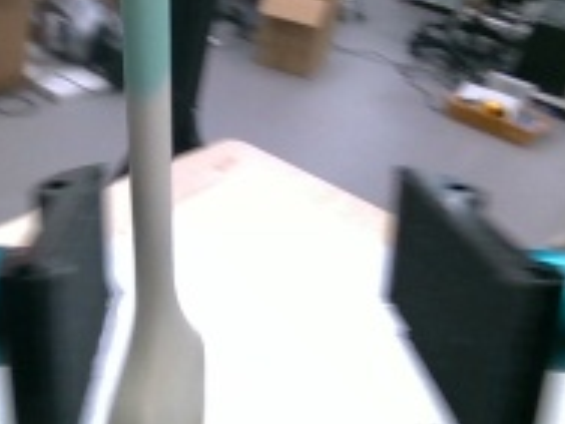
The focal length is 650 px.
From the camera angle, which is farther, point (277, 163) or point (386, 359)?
point (277, 163)

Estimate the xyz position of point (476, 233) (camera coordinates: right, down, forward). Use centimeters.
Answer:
(2.5, 0.3, 9.0)

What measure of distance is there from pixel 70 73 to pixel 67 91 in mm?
154

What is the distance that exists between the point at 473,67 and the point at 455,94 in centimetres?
79.6

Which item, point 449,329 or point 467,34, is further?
point 467,34

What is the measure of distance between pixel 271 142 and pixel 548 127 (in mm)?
1515

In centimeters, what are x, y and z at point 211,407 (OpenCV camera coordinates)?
(-4.7, 12.7, 42.9)

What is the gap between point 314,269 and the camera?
59.5 centimetres

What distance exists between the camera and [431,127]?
113.60 inches

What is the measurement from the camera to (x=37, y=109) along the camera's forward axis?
2187mm

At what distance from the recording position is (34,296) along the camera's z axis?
0.071m

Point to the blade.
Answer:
(154,413)

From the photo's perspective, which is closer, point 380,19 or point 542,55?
point 542,55

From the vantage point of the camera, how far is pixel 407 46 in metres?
4.038

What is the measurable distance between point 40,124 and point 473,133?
6.012ft

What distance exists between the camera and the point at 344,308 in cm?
55.7

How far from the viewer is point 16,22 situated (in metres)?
2.108

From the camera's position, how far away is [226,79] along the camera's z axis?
9.311ft
